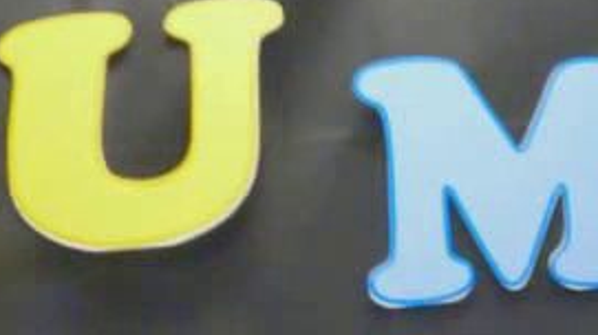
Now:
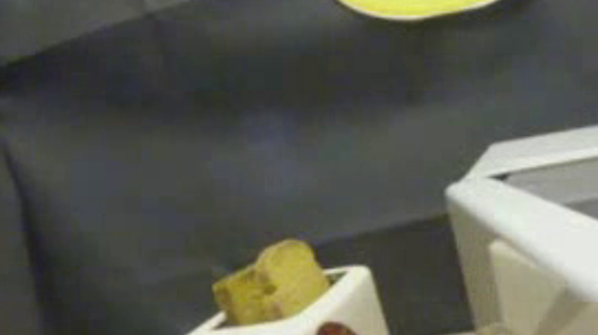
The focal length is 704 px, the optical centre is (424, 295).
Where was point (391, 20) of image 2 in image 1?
[71, 248]
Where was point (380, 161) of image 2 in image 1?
out of view
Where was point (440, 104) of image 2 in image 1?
out of view
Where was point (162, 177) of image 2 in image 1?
out of view
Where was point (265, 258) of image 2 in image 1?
out of view
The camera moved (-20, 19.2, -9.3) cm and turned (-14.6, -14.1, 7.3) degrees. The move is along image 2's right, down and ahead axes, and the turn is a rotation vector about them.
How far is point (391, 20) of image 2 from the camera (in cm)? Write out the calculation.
Same point in image 1: (71, 248)
Lens distortion: too large to triangulate
Depth by eye ≈ 87.0 cm
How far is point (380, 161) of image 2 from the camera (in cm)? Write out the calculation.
Same point in image 1: out of view, so can't triangulate
Depth by eye ≈ 90.6 cm
